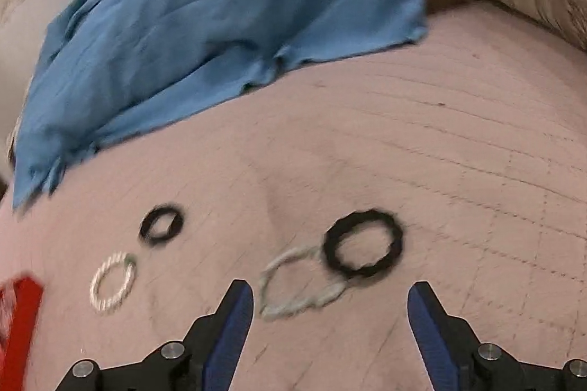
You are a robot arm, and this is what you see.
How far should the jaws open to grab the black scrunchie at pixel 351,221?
It's about 56 millimeters across.
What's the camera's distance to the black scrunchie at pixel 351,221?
I'd estimate 238 millimeters.
